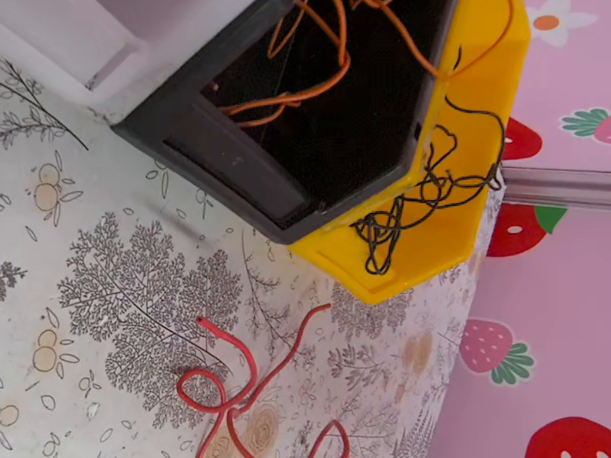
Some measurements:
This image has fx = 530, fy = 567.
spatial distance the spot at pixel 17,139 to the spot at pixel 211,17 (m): 0.08
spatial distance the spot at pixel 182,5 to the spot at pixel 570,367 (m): 0.67
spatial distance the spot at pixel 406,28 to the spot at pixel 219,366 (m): 0.18
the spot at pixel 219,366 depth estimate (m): 0.29
